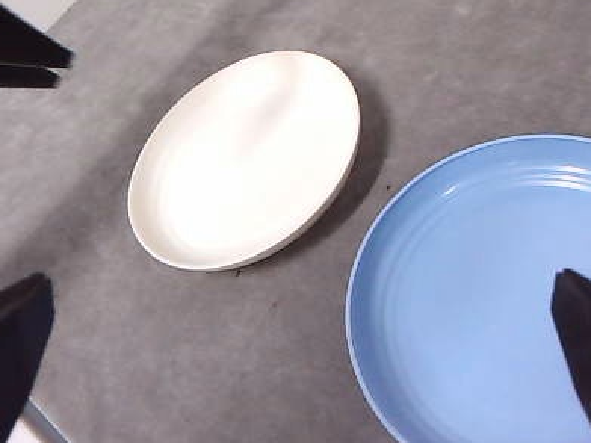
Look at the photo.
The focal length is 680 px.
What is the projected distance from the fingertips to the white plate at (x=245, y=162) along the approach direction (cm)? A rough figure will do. Roughly 39 centimeters.
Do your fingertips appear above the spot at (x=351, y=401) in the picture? Yes.
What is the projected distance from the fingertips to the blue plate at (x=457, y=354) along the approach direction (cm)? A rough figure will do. Roughly 20 centimeters.
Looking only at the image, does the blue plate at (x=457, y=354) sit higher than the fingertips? No.
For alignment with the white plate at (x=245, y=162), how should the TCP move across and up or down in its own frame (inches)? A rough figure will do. Go 2 inches to the left and 6 inches down.
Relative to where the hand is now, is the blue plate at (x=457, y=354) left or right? It's right for the blue plate at (x=457, y=354).
